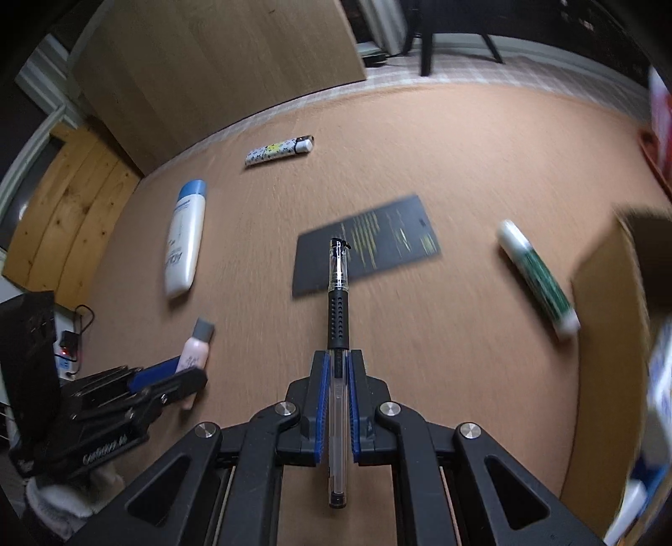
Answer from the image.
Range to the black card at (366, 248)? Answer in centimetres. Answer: Its depth is about 16.6 cm.
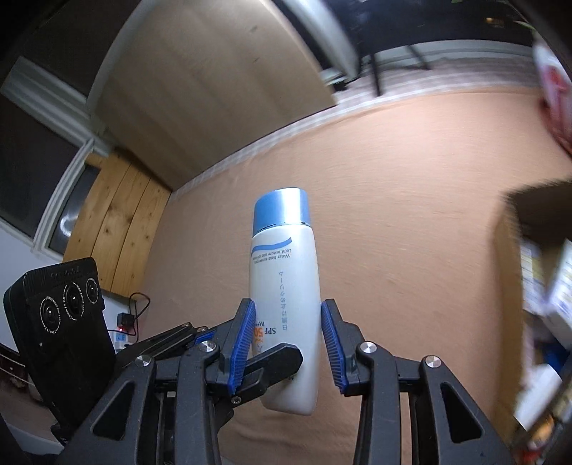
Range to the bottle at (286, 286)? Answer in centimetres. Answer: Its depth is about 11.5 cm.
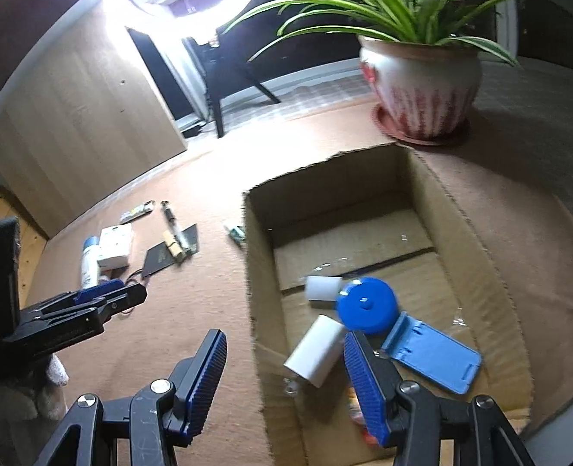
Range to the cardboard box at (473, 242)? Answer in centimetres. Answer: Its depth is about 16.1 cm.
